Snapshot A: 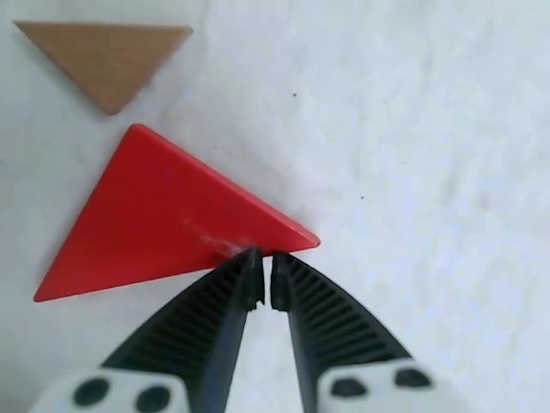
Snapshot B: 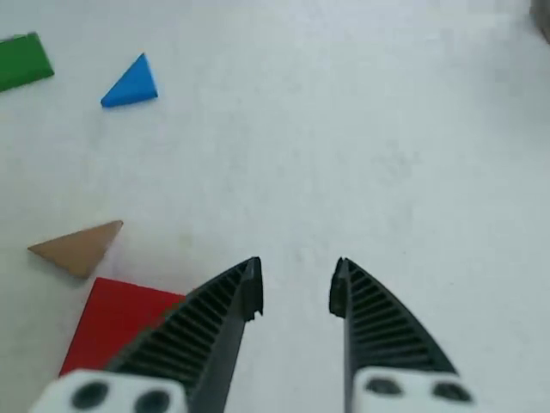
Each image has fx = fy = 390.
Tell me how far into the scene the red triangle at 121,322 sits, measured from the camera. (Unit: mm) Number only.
199
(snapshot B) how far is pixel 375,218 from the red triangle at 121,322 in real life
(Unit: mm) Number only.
151
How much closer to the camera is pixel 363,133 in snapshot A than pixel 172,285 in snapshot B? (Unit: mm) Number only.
78
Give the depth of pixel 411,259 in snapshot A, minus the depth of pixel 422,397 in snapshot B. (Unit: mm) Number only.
69
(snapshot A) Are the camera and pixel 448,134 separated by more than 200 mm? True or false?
false
